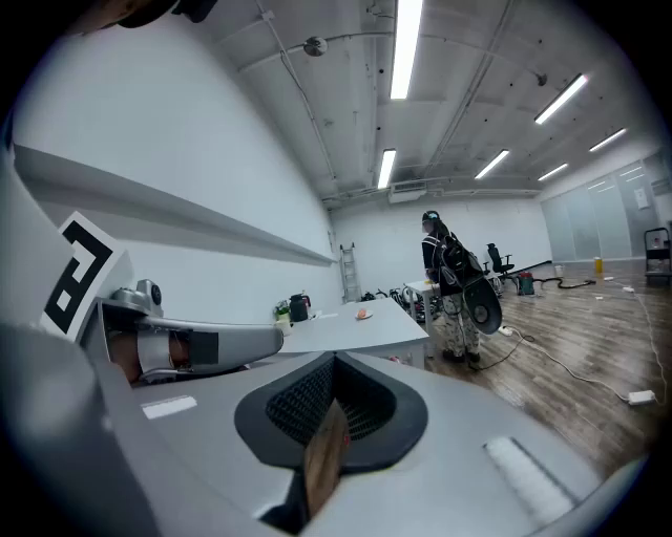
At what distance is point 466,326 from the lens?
114.5cm

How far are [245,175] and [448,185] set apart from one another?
16.674 ft

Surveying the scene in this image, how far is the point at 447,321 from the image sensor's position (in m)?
1.22

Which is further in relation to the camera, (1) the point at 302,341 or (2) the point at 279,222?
(2) the point at 279,222

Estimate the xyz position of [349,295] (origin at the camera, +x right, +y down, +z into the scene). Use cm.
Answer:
(35.8, 71.0, 438.2)

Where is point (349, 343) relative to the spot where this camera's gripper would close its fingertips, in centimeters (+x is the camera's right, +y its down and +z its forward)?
(6.3, 27.2, 55.4)

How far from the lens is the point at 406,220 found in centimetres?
424.9

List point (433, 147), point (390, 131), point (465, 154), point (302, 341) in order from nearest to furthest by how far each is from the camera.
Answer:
point (302, 341) < point (390, 131) < point (433, 147) < point (465, 154)

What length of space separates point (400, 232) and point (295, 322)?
4.03 metres

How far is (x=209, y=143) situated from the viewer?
1.961 feet

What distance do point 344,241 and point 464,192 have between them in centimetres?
381.1

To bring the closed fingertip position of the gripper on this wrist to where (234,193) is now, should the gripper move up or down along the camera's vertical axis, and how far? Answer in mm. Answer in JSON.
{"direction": "up", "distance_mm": 518}

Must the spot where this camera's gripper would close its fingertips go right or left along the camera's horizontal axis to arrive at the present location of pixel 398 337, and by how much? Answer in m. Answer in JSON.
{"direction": "right", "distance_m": 0.271}

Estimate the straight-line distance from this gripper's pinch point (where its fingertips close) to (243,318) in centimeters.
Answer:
99.7

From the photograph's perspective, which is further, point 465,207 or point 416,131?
point 465,207

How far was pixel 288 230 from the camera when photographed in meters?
1.50

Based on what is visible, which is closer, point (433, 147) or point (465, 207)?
point (433, 147)

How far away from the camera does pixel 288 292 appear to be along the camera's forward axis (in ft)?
5.08

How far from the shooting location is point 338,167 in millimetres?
2924

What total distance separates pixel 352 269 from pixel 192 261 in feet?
13.02

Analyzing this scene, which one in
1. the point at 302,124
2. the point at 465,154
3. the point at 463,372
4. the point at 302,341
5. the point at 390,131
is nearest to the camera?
the point at 302,341

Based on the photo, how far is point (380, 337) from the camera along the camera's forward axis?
2.173ft

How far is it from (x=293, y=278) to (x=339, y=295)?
2.41m

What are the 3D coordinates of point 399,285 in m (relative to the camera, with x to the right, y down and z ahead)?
(1.742, 0.439, 4.186)

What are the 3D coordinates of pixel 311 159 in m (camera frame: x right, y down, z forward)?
(-0.435, -1.922, 2.424)

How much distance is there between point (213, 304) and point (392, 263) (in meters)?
4.19

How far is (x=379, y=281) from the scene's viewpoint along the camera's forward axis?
14.060 ft
